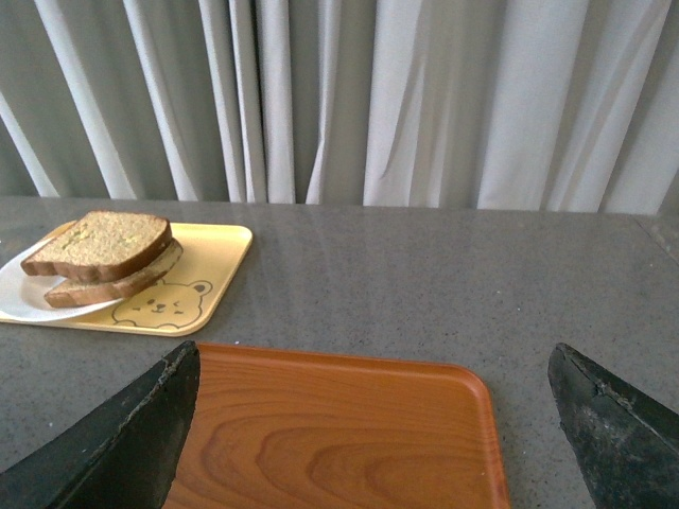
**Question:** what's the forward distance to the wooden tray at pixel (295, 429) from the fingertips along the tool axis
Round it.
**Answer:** around 16 centimeters

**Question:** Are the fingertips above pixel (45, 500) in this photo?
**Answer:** yes

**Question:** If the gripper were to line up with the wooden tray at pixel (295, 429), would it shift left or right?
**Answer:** left

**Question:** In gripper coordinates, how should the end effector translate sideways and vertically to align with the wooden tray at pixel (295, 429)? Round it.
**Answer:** 5 centimeters to the left; 23 centimeters down

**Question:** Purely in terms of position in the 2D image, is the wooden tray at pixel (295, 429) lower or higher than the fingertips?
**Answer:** lower

